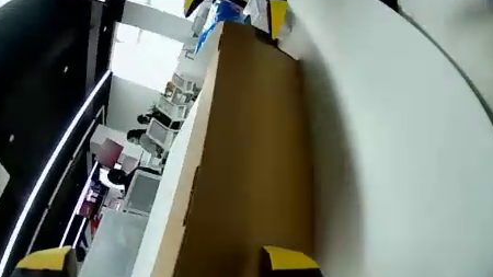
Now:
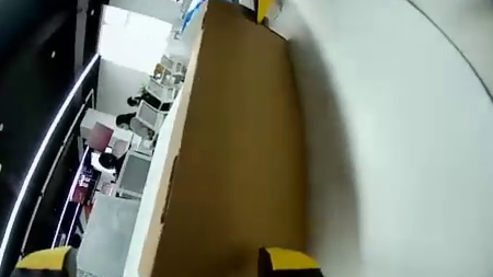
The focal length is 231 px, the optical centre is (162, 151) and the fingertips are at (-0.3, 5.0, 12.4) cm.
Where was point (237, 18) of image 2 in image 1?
[250, 39]
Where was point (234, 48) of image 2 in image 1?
[248, 66]
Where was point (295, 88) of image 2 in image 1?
[303, 106]
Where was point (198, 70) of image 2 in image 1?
[216, 88]
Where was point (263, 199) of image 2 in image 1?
[274, 203]
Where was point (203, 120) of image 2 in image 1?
[219, 136]
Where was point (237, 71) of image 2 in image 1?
[251, 87]
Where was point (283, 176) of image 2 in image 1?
[292, 184]
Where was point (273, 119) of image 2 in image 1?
[283, 132]
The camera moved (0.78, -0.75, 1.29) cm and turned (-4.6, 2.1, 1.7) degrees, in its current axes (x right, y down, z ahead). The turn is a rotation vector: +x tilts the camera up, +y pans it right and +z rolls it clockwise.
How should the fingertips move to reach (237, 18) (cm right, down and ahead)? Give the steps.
In image 1: (250, 39)
Lens distortion: too large to triangulate
Estimated depth ≈ 21.7 cm
Right of the camera ≈ 8.4 cm
Down from the camera ≈ -14.9 cm
From the fingertips = (right, down, depth) - fingertips = (8.4, -14.9, 21.7) - (-0.3, 5.0, 12.4) = (8.7, -19.9, 9.3) cm
Would closing now pinch that exact spot? no
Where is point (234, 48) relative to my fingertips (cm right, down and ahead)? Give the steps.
In image 1: (248, 66)
Lens distortion: too large to triangulate
Estimated depth ≈ 19.0 cm
Right of the camera ≈ 6.7 cm
Down from the camera ≈ -9.4 cm
From the fingertips = (right, down, depth) - fingertips = (6.7, -9.4, 19.0) - (-0.3, 5.0, 12.4) = (7.0, -14.4, 6.6) cm
Would closing now pinch that exact spot? no
